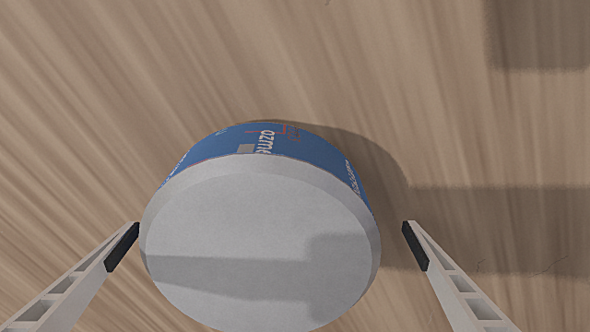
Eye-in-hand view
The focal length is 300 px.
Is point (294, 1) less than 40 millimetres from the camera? no
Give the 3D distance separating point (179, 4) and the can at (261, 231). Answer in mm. Measured in 3D, the distance from point (179, 4) to the can at (261, 231) is 77 millimetres.
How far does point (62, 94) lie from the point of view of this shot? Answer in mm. From where the picture was taken, point (62, 94) is about 110 millimetres away.
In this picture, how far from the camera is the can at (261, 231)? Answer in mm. The depth of the can at (261, 231) is 95 millimetres.
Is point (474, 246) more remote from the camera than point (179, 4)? yes
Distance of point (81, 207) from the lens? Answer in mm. Seen from the camera, point (81, 207) lies at a depth of 134 millimetres.
